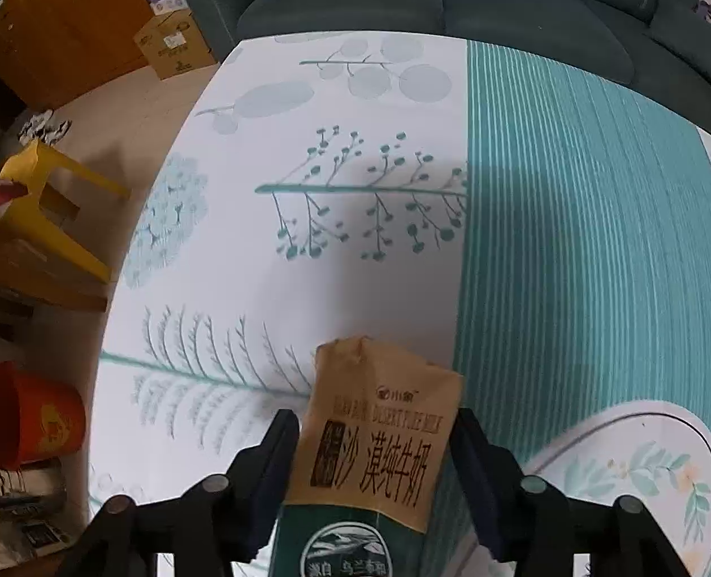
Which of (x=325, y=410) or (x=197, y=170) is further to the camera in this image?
(x=197, y=170)

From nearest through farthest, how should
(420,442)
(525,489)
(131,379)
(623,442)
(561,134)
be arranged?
(525,489) → (420,442) → (623,442) → (131,379) → (561,134)

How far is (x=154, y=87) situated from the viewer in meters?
1.265

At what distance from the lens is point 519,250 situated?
0.146m

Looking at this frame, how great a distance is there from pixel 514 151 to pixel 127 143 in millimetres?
1544

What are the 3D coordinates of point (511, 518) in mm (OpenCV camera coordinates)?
(35, 51, 60)

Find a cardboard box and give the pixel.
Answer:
[173,45]

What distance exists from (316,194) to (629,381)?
6.91 inches

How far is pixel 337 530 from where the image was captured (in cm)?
7.0

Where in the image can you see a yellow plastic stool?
[60, 242]

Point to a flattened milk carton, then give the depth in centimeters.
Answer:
(371, 457), 8.3 centimeters

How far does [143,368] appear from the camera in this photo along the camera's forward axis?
0.146 m

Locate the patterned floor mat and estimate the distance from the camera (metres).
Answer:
[371,231], 0.156 metres

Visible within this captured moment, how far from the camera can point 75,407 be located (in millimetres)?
770

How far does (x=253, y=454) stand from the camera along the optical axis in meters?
0.081

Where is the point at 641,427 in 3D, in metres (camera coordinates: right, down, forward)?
(0.135, 0.061, 0.113)

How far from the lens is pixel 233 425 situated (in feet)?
0.438

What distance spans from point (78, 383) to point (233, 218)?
1129 millimetres

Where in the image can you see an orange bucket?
(38, 423)

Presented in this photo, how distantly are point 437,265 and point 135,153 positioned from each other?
143.3cm

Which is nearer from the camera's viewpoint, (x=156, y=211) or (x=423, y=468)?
(x=423, y=468)

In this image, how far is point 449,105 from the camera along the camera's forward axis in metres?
0.178
